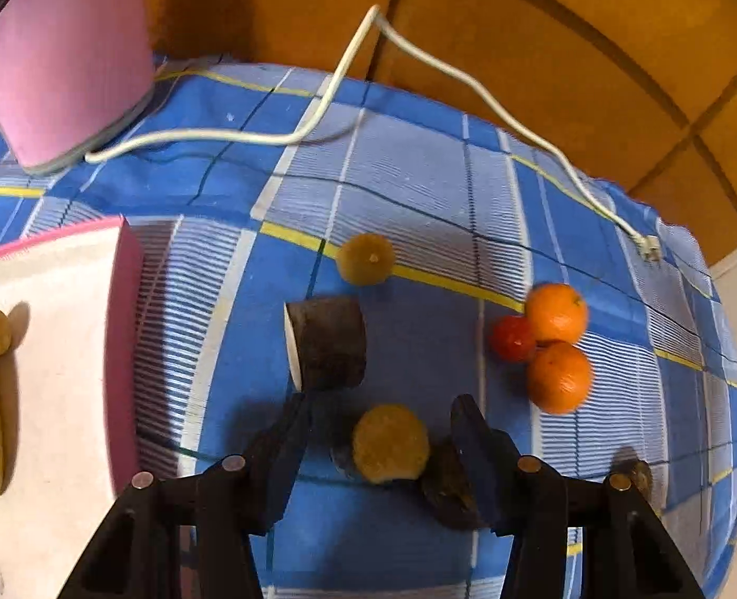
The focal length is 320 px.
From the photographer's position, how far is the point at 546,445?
150 mm

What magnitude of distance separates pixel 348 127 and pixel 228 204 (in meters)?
0.115

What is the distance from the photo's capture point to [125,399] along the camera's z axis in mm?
94

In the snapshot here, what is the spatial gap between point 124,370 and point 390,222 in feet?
0.513

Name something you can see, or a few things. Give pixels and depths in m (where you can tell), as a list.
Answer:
- dark wrinkled fruit (446,484): 0.110 m
- tomato (512,337): 0.154 m
- dark cut cylinder (327,351): 0.110 m
- pink kettle (69,54)

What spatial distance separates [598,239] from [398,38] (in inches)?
10.07

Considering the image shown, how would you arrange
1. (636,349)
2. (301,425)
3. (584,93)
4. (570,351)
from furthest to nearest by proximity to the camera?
1. (584,93)
2. (636,349)
3. (570,351)
4. (301,425)

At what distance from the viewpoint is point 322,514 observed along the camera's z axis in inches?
4.29

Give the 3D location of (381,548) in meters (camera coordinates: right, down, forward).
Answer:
(0.004, 0.105, 0.107)

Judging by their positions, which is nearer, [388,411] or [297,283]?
[388,411]

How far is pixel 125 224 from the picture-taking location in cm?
11.0

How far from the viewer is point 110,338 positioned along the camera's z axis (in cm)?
9.0

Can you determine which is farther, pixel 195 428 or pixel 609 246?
pixel 609 246

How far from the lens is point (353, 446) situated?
0.107 m

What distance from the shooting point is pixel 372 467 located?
103mm

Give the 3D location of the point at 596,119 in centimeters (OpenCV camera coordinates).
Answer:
(25.9, -21.4, 26.0)

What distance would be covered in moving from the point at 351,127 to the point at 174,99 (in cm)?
15.1

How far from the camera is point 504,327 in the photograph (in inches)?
6.20
